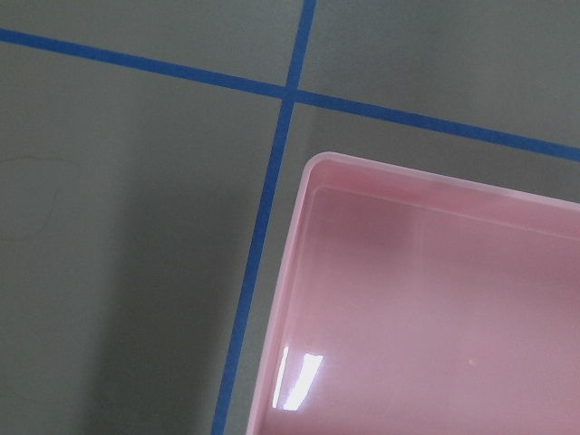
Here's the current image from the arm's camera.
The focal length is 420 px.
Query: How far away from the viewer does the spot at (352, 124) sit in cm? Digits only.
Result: 33.3
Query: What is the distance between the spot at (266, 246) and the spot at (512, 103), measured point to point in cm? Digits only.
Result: 22.5
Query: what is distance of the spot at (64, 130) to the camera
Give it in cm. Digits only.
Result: 33.6
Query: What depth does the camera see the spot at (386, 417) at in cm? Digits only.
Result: 32.8
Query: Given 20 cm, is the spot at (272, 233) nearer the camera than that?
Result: No
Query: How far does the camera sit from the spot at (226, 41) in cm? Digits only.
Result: 33.5
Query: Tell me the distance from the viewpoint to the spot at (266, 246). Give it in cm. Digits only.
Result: 33.4
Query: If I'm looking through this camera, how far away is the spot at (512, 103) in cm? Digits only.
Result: 33.2
